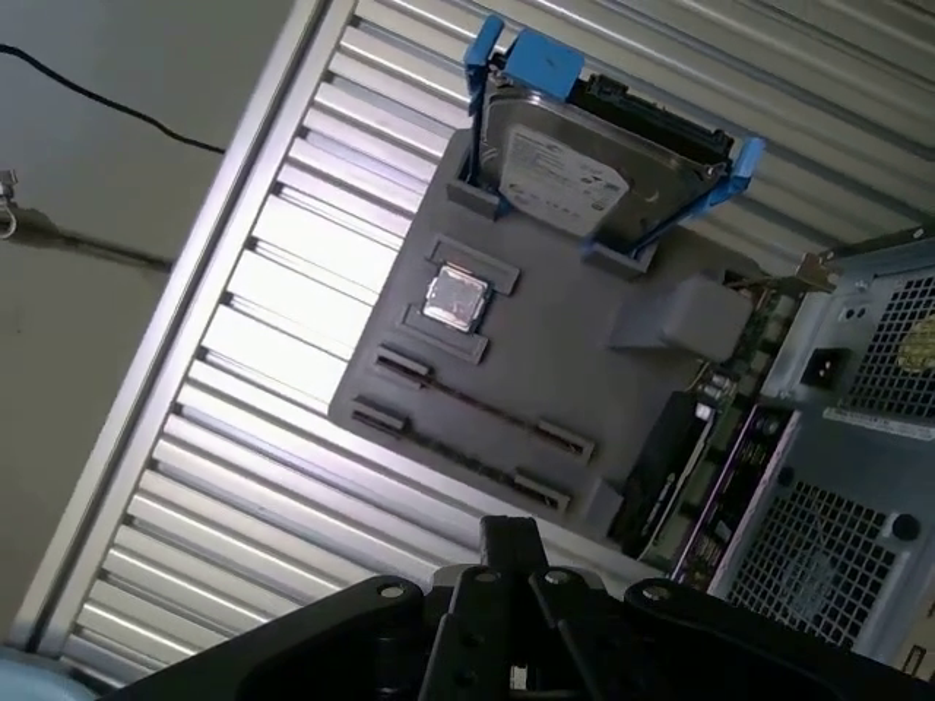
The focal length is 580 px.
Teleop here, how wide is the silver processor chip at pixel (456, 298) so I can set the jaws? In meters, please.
0.035 m
